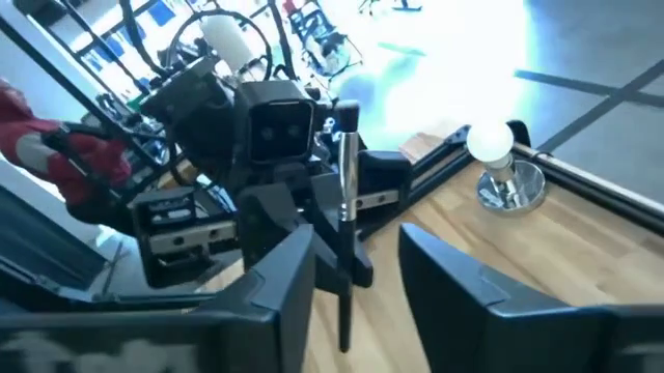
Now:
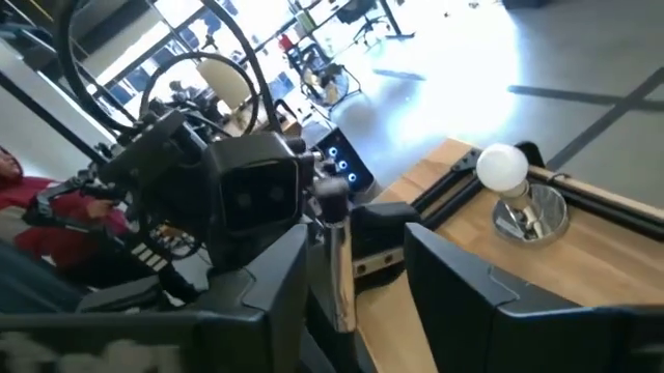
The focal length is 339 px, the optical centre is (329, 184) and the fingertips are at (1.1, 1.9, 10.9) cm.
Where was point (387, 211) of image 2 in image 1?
[385, 156]
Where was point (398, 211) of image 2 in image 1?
[395, 157]
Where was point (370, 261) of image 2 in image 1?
[367, 198]
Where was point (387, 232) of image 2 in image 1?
[383, 175]
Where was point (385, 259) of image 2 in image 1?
[381, 200]
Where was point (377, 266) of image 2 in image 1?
[372, 204]
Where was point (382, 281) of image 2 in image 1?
[376, 222]
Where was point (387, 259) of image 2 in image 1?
[383, 201]
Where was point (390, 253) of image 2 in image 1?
[386, 196]
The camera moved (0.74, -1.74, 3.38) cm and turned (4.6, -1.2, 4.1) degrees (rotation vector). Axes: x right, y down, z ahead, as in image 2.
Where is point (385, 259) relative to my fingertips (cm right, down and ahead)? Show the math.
Match in image 1: (381, 200)
Lens distortion: small
With the camera's turn undone = (381, 200) rotated by (-4.6, 1.2, -4.1) degrees = (391, 223)
Parallax in y = 223 - 259 = -36 px
Pixels from centre = 223 - 184 = 39 px
Depth = (focal length · move down - pixels from centre · move ahead) / parallax = (339 · (-1.74) - 39 · 3.38) / (-36) = (-589.86 - 131.82) / (-36) = -721.68 / (-36) = 20.0 cm
Right of the camera = (x - centre x) · depth / focal length = (385 - 329) · 20.0 / 339 = 3.3 cm
Down from the camera = (y - centre y) · depth / focal length = (259 - 184) · 20.0 / 339 = 4.4 cm
Offset = (right, down, depth) - fingertips = (3.3, 4.4, 20.0) - (1.1, 1.9, 10.9) = (2.2, 2.5, 9.1) cm
Between the fingers? no
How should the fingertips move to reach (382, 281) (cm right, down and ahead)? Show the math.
Match in image 1: (376, 222)
Lens distortion: small
With the camera's turn undone = (376, 222) rotated by (-4.6, 1.2, -4.1) degrees = (387, 246)
Parallax in y = 246 - 281 = -35 px
Pixels from centre = 246 - 184 = 62 px
Depth = (focal length · move down - pixels from centre · move ahead) / parallax = (339 · (-1.74) - 62 · 3.38) / (-35) = (-589.86 - 209.56) / (-35) = -799.42 / (-35) = 22.8 cm
Right of the camera = (x - centre x) · depth / focal length = (382 - 329) · 22.8 / 339 = 3.6 cm
Down from the camera = (y - centre y) · depth / focal length = (281 - 184) · 22.8 / 339 = 6.5 cm
Offset = (right, down, depth) - fingertips = (3.6, 6.5, 22.8) - (1.1, 1.9, 10.9) = (2.5, 4.6, 11.9) cm
Between the fingers? no
